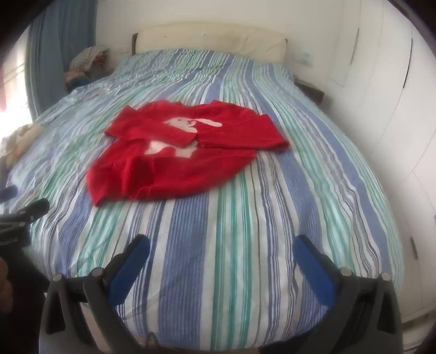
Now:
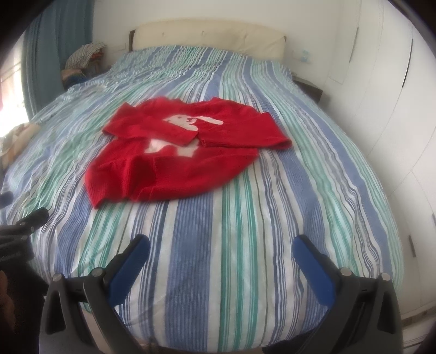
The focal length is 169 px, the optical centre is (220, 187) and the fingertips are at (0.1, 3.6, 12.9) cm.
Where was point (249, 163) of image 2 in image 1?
[246, 164]
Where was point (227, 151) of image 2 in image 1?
[224, 152]
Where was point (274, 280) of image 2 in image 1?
[268, 279]
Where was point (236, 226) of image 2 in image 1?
[230, 225]
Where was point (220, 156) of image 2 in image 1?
[218, 157]
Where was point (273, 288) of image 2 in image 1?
[267, 287]
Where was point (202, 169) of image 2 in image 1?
[199, 169]
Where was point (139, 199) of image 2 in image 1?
[137, 198]
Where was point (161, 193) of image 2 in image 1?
[159, 192]
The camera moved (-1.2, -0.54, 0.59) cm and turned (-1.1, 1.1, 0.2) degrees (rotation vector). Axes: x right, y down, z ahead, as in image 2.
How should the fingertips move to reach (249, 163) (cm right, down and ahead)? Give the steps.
In image 1: (246, 164)
Lens distortion: small
With the camera's turn undone = (246, 164) rotated by (1.1, -1.1, -0.2) degrees = (243, 161)
Shift in x = 243 - 249 = -6 px, too small to triangulate
Depth ≈ 32.0 cm
Right of the camera ≈ 5.7 cm
Down from the camera ≈ -4.6 cm
Offset = (right, down, depth) - fingertips = (5.7, -4.6, 32.0) - (0.1, 3.6, 12.9) = (5.6, -8.2, 19.1) cm
Between the fingers? no
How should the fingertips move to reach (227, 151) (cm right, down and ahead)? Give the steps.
In image 1: (224, 152)
Lens distortion: small
With the camera's turn undone = (224, 152) rotated by (1.1, -1.1, -0.2) degrees = (221, 149)
Shift in x = 221 - 227 = -6 px, too small to triangulate
Depth ≈ 33.9 cm
Right of the camera = (x - centre x) × depth / focal length = (227 - 220) × 33.9 / 169 = 1.4 cm
Down from the camera = (y - centre y) × depth / focal length = (151 - 187) × 33.9 / 169 = -7.2 cm
Offset = (right, down, depth) - fingertips = (1.4, -7.2, 33.9) - (0.1, 3.6, 12.9) = (1.3, -10.8, 21.0) cm
Between the fingers? no
